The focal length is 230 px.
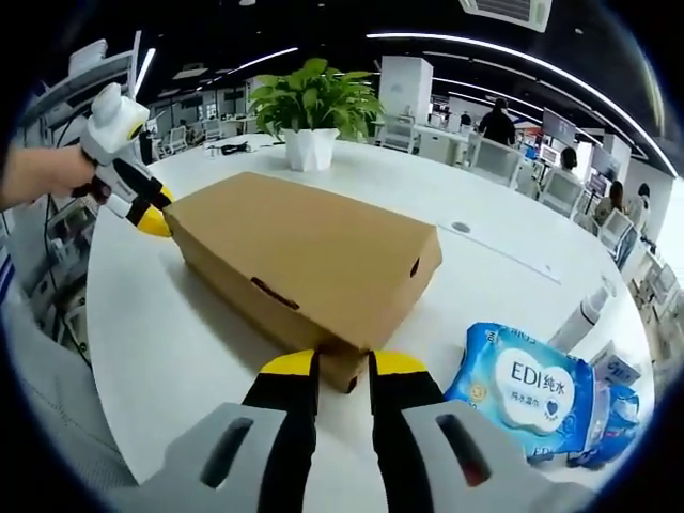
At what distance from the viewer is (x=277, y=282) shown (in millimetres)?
134

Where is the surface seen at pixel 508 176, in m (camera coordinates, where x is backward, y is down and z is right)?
(-1.518, -0.671, 1.451)

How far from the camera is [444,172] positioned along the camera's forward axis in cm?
73.9

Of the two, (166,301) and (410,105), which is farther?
(410,105)

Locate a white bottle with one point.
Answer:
(588, 310)

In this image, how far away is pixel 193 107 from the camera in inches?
175.26

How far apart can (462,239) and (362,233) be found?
27.2cm

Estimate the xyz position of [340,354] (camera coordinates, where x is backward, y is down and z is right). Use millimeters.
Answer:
(-119, 57, -2)

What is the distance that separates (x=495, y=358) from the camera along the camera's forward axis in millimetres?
145

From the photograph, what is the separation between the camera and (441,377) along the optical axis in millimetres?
174

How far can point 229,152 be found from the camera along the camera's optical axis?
2.822ft

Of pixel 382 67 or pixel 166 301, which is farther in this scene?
pixel 382 67

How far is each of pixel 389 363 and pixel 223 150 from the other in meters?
1.078

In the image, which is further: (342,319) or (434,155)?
(434,155)

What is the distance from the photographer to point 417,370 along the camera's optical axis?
0.086m

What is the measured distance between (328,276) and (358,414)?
11.9cm

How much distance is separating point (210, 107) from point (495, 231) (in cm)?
746.5

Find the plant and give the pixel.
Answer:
[310, 107]

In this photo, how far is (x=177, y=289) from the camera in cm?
23.8
